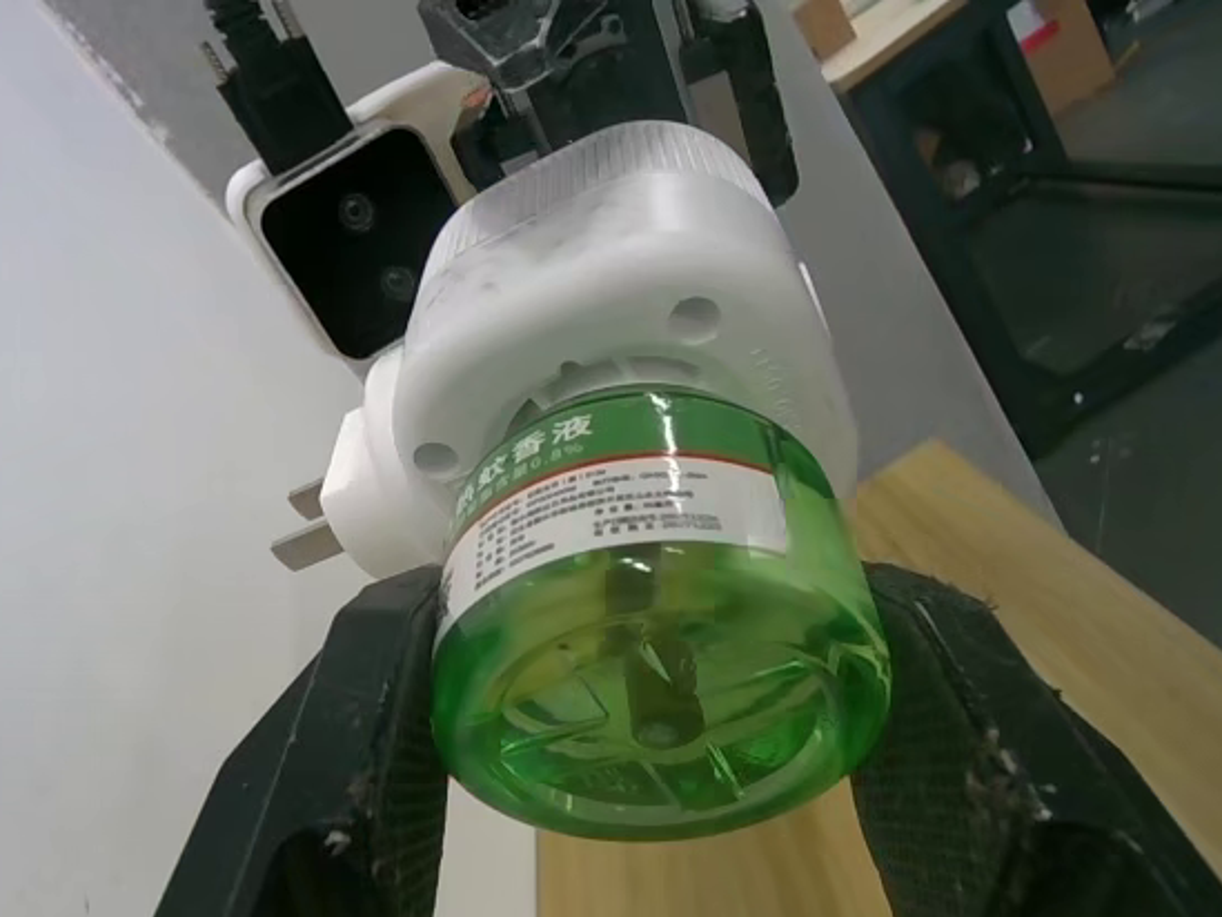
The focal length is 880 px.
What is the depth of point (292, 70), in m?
0.16
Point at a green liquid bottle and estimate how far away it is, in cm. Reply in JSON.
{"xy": [664, 655], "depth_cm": 7.5}
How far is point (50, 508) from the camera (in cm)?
36.8
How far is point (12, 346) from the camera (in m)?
0.42
